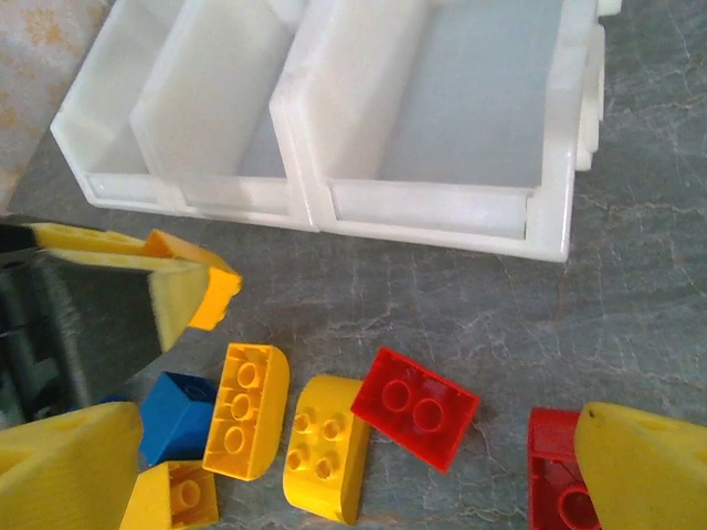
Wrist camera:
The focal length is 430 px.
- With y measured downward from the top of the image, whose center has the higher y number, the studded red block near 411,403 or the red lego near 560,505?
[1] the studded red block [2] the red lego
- 2
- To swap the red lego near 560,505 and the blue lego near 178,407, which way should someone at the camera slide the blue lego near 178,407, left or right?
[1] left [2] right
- 2
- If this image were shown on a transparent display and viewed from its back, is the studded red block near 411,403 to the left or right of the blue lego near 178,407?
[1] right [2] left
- 2
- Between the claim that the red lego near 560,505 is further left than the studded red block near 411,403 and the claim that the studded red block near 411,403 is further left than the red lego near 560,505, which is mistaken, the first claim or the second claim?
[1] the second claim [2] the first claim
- 2
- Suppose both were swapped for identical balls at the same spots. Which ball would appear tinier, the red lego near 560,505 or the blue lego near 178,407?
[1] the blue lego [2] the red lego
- 1
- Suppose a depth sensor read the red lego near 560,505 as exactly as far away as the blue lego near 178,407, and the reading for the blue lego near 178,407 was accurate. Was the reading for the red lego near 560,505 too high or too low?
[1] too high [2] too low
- 1
